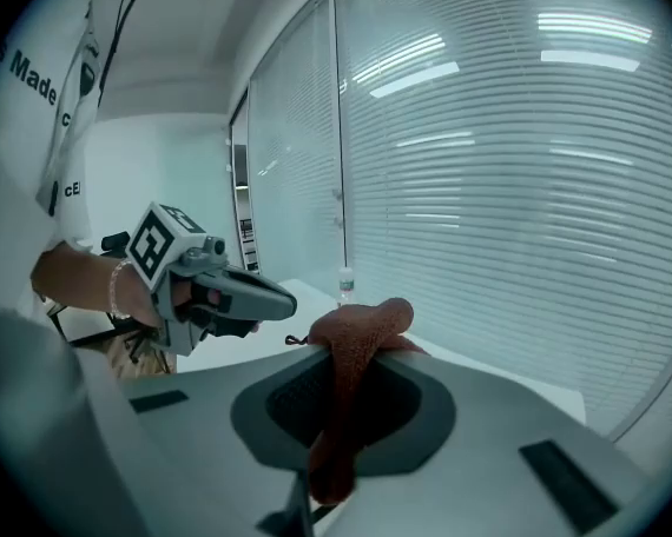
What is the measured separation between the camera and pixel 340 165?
1.659 feet

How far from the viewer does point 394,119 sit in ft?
1.130

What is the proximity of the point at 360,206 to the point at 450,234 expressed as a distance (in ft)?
0.896

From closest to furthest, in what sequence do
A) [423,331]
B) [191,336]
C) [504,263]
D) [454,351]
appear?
[191,336], [504,263], [454,351], [423,331]

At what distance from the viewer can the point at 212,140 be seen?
4.671 feet

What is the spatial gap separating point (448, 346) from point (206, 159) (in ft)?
7.872

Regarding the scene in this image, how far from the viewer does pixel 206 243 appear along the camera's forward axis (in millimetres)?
187

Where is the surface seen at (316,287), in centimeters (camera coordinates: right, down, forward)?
(-8.8, 8.8, 80.2)

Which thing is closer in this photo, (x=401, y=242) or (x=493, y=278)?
(x=493, y=278)

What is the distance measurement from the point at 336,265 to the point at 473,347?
50.3 cm

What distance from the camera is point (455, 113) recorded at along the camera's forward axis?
0.241 metres

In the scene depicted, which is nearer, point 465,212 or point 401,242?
point 465,212

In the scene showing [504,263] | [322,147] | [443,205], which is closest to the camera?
[504,263]

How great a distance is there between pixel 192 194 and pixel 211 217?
1.035 feet

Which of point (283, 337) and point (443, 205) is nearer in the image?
point (443, 205)

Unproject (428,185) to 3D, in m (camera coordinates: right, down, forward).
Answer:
(0.208, -0.188, 0.346)

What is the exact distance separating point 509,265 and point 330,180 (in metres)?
0.558

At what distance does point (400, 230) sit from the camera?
438mm

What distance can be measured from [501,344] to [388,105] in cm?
65.3

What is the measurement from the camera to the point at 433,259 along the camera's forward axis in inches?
15.47

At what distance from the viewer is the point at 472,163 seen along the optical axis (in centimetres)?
25.9

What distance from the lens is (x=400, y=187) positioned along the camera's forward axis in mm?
401

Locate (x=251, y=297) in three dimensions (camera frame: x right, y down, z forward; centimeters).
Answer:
(-8.3, 2.9, 16.8)
